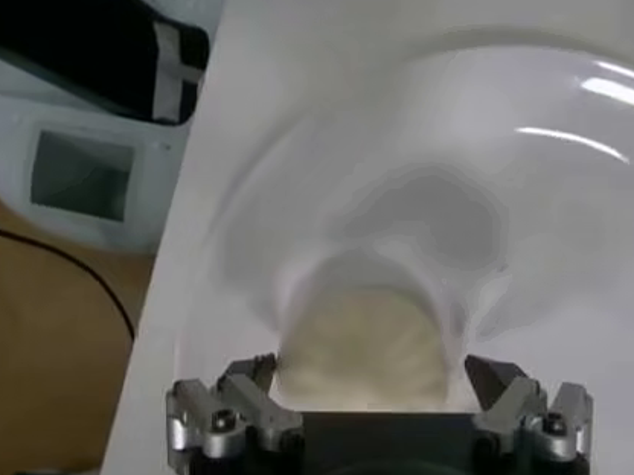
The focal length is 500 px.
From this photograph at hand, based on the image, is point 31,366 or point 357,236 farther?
point 31,366

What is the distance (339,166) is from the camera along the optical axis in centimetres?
25.0

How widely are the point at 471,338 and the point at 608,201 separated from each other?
0.097m

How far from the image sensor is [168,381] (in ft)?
0.866

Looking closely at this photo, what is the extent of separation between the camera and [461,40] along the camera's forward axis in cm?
26.9

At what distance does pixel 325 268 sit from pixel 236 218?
51 mm

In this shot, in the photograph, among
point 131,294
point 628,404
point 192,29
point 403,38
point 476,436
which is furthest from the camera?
point 131,294

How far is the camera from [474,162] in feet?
0.820

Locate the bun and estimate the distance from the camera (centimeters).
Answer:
[366,353], 23.0 centimeters

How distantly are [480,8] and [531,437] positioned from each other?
0.225m

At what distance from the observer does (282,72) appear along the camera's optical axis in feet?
0.915

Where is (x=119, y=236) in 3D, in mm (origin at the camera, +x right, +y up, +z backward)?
(-327, 1, -851)

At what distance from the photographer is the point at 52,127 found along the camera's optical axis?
850mm

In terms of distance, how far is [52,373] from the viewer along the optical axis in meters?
1.069

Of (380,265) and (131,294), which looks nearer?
(380,265)

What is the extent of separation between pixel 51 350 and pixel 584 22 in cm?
113.1

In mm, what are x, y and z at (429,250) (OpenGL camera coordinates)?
(57, -7, -252)

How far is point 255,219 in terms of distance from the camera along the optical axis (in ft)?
0.805
